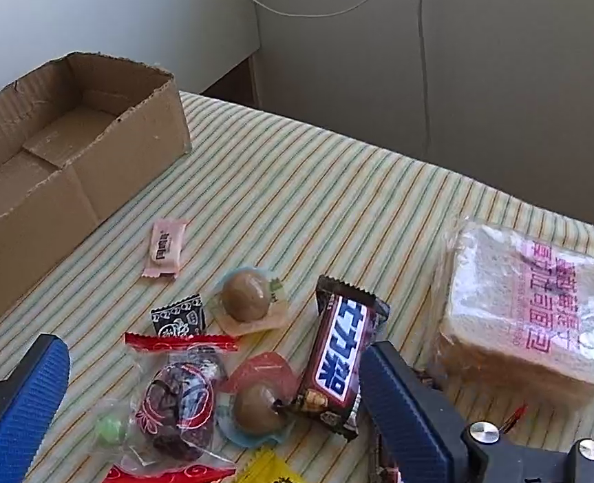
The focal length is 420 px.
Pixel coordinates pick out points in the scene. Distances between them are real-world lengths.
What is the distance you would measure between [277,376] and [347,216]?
116mm

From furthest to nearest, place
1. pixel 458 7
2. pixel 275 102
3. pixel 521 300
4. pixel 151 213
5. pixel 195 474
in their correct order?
pixel 275 102
pixel 458 7
pixel 151 213
pixel 521 300
pixel 195 474

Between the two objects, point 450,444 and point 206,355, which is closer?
point 450,444

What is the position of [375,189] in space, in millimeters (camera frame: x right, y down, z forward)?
(53, -34, 281)

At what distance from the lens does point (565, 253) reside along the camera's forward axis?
0.663 ft

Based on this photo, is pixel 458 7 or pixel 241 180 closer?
pixel 241 180

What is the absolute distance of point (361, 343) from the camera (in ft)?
0.63

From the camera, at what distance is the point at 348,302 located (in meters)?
0.21

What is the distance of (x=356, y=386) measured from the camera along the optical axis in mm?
177

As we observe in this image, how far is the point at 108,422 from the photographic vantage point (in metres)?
0.17

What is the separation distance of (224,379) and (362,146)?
199 millimetres

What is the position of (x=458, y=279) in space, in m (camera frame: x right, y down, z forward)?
(0.078, 0.018, 0.193)

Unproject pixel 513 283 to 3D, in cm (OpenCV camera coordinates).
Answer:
(10.7, 2.1, 18.9)

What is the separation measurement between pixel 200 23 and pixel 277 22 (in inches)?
5.85

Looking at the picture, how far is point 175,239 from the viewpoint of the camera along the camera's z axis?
0.839 feet

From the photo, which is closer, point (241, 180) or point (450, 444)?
point (450, 444)

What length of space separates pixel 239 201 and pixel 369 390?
191 mm

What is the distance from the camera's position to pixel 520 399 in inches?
7.30

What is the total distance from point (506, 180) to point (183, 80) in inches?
20.47

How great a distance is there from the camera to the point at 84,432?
0.575 feet

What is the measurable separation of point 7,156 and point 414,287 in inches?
13.99

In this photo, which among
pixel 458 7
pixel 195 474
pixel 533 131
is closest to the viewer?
pixel 195 474

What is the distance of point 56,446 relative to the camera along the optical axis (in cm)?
16.8
